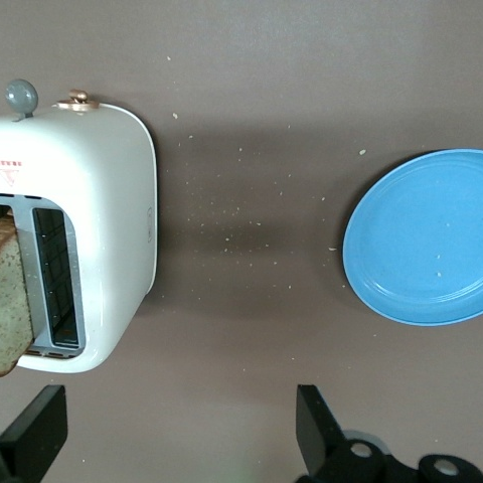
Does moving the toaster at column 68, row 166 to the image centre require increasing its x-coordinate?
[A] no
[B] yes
B
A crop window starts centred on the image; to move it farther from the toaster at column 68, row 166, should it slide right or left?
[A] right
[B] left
A
